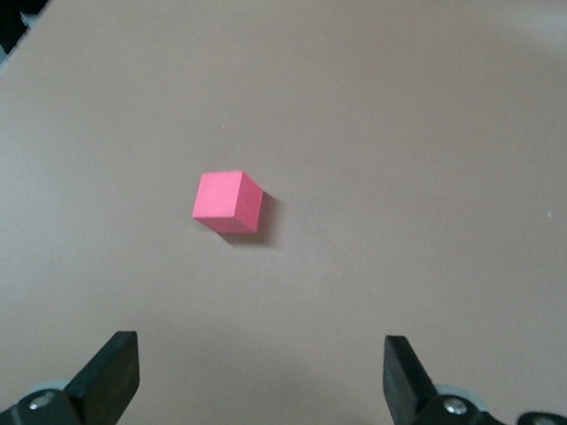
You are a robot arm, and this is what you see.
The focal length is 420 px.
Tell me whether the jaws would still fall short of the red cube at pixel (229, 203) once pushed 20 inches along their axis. no
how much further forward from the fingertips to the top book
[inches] I don't see the top book anywhere in the frame.
